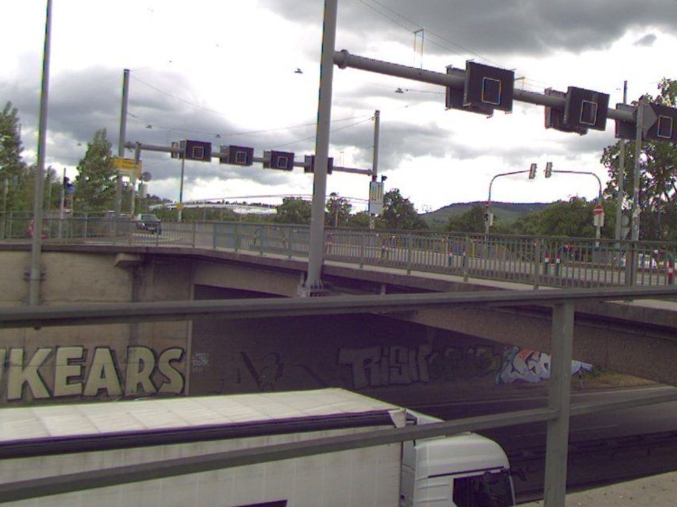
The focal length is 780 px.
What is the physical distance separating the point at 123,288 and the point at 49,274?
3.03 m

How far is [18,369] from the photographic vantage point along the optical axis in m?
31.6

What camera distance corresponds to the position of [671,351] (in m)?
13.3

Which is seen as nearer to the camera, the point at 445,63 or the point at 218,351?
the point at 445,63

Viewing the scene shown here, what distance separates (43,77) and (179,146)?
2090 centimetres

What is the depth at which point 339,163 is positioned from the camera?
58.5m

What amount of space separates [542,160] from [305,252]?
3506cm

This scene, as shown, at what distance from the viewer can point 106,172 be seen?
44133 mm

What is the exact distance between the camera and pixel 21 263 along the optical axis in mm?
31530

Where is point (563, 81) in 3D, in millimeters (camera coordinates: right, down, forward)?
(7413, -5456, 25072)

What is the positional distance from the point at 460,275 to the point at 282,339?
2160 cm

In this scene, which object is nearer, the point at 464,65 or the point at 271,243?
the point at 464,65

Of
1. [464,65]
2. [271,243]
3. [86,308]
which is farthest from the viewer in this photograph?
[86,308]

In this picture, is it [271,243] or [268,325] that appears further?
[268,325]

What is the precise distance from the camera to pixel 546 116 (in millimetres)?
25719

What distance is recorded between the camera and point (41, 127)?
31.2 meters

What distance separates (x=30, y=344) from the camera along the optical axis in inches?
1252

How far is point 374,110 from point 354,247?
1620 inches

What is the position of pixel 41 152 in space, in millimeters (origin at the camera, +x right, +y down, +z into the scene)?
(-11885, -3934, 31277)

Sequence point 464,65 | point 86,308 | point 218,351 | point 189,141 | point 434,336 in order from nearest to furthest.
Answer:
point 464,65
point 86,308
point 218,351
point 434,336
point 189,141

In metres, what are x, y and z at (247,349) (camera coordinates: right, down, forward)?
(-4.17, 4.23, 36.09)

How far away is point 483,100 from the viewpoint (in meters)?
23.3

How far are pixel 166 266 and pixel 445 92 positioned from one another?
1615 cm
